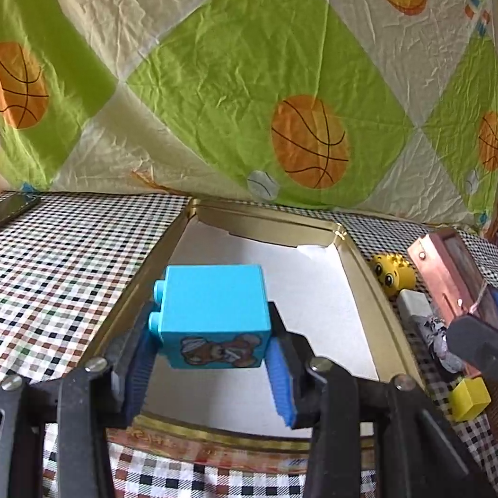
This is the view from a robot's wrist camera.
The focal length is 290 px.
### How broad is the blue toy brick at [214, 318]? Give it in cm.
4.3 centimetres

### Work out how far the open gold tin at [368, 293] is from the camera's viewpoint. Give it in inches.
9.2 inches

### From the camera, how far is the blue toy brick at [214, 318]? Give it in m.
0.095 metres

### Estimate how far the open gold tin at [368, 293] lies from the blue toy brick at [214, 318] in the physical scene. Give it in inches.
8.0 inches

